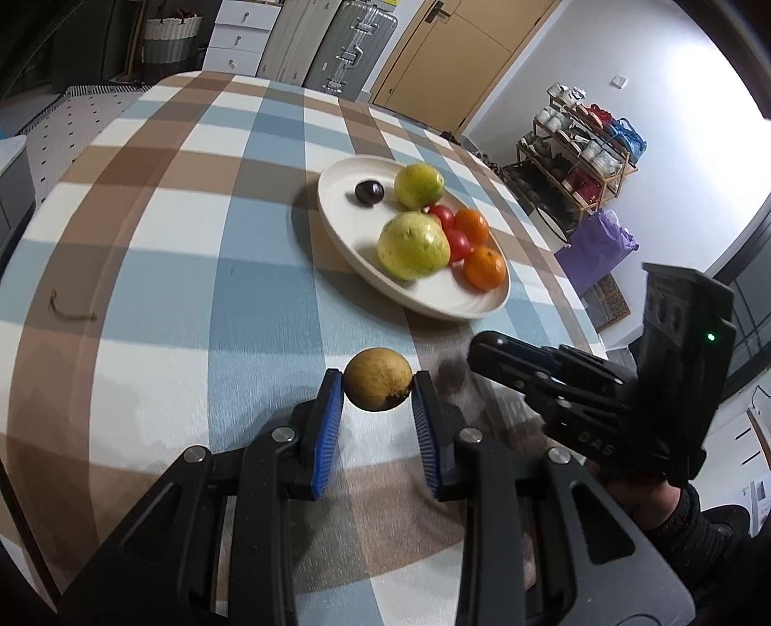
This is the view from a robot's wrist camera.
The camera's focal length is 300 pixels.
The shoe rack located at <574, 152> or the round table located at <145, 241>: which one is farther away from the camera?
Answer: shoe rack
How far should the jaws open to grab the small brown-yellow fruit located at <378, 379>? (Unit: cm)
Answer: 2.7
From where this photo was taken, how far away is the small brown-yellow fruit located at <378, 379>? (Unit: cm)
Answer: 11.2
